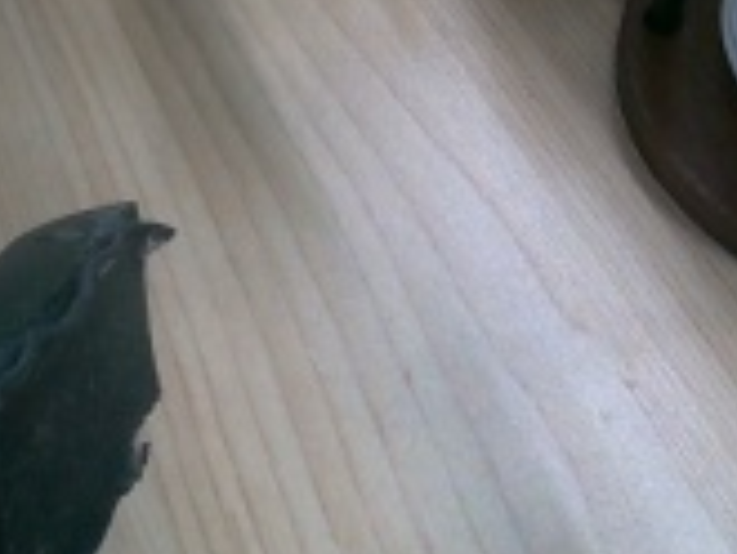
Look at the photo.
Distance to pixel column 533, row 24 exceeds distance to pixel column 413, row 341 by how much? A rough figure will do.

32 millimetres

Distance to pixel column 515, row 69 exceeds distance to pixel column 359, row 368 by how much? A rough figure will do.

28 millimetres

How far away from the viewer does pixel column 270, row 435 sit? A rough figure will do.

180 millimetres

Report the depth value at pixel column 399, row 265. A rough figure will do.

193 millimetres

